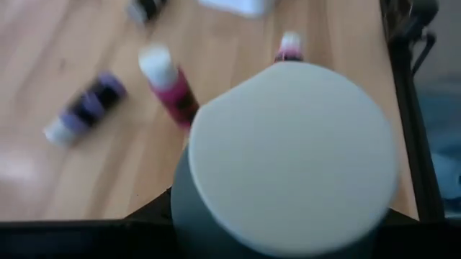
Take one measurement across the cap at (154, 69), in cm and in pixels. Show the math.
Real size ≈ 2.5 cm
Endpoints: (144, 74), (171, 62)
Apparent size = sqrt((171 - 144)^2 + (74 - 62)^2) = 30 px
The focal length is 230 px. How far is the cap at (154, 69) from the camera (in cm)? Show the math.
Distance from the camera = focal length * real size / apparent size = 230 * 2.5 / 30 = 19.2 cm
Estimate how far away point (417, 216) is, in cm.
20.7
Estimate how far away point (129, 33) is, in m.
0.350
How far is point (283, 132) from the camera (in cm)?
5.3
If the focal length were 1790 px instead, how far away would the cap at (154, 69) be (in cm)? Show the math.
Distance from the camera = focal length * real size / apparent size = 1790 * 2.5 / 30 = 149.2 cm
